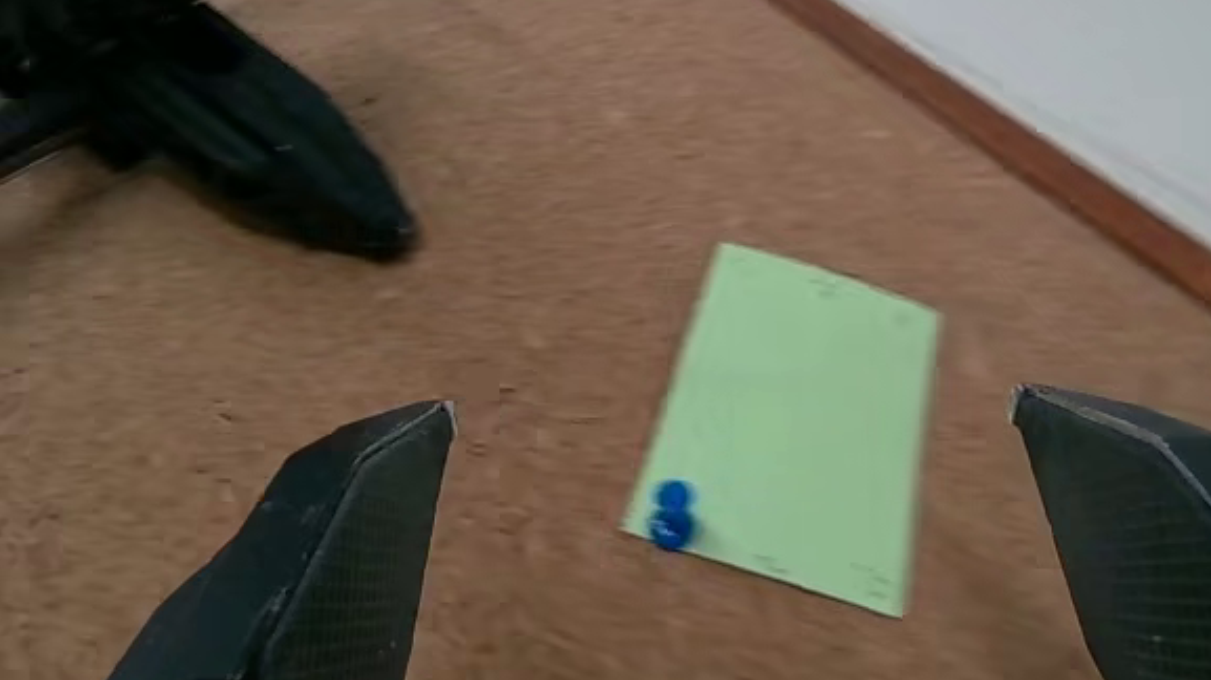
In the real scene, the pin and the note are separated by 39 millimeters, point to point.
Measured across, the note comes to 51 millimeters.
